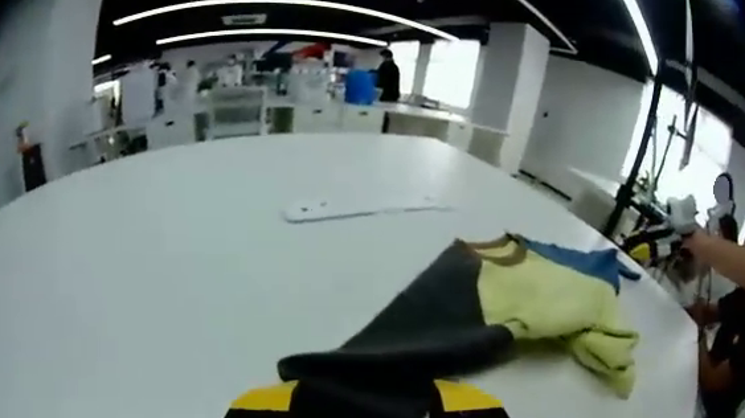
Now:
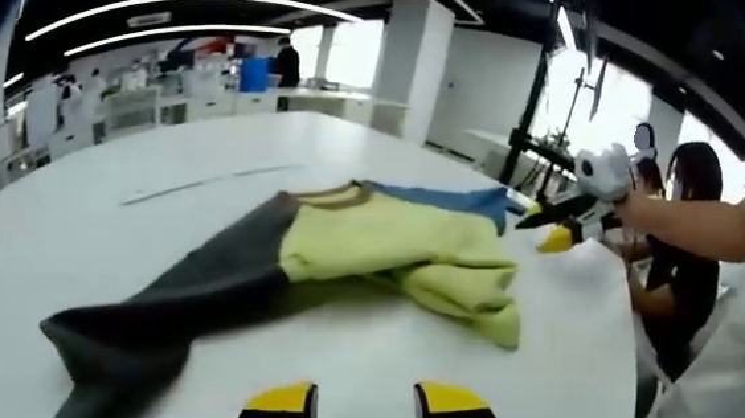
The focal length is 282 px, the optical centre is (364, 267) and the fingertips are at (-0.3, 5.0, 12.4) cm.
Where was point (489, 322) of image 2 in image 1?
[617, 377]
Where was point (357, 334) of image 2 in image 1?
[538, 383]
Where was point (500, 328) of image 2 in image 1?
[622, 382]
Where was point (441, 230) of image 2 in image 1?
[594, 301]
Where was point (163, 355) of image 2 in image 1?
[410, 402]
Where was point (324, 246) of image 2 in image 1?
[522, 307]
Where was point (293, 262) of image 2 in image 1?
[514, 325]
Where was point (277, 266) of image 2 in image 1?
[495, 325]
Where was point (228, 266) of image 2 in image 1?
[442, 316]
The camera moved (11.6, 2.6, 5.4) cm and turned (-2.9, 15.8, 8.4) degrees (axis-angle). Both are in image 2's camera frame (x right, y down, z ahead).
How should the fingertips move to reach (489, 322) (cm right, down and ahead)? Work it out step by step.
In image 1: (617, 377)
Lens distortion: too large to triangulate
Depth by eye: about 19.1 cm
Right of the camera: about 9.2 cm
Down from the camera: about 4.1 cm
Offset = (right, down, depth) - fingertips = (9.2, 4.1, 19.1) - (-0.3, 5.0, 12.4) = (9.5, -0.9, 6.7) cm
Is that point where the fingertips would close? no
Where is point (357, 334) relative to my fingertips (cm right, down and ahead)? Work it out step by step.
In image 1: (538, 383)
Lens distortion: too large to triangulate
Depth by eye: about 18.8 cm
Right of the camera = (x - centre x) * depth / focal length = (357 - 364) * 18.8 / 282 = -0.5 cm
Down from the camera = (y - centre y) * depth / focal length = (334 - 267) * 18.8 / 282 = 4.5 cm
Offset = (right, down, depth) - fingertips = (-0.5, 4.5, 18.8) - (-0.3, 5.0, 12.4) = (-0.2, -0.5, 6.4) cm
Is that point where the fingertips would close? no
